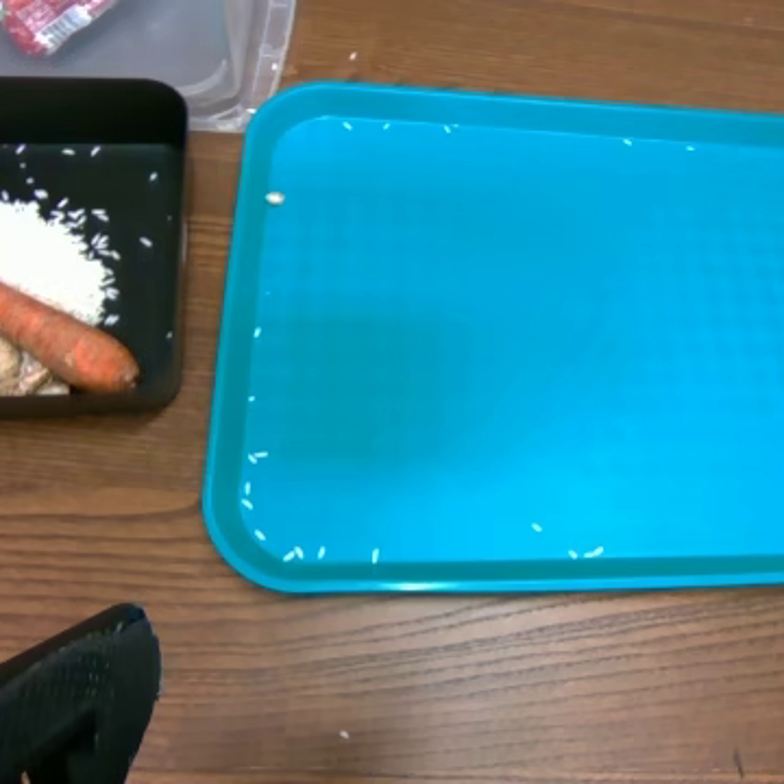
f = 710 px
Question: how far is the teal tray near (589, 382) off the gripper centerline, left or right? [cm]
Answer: right 5.1

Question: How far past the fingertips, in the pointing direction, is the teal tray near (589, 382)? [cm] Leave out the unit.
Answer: 28.4

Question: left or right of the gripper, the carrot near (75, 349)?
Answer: left

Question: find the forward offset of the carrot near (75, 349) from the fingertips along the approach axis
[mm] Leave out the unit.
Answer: 231

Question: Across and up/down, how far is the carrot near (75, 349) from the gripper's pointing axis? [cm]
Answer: left 19.6 and down 5.3

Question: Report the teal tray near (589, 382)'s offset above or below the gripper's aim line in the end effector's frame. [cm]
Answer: down 9.4

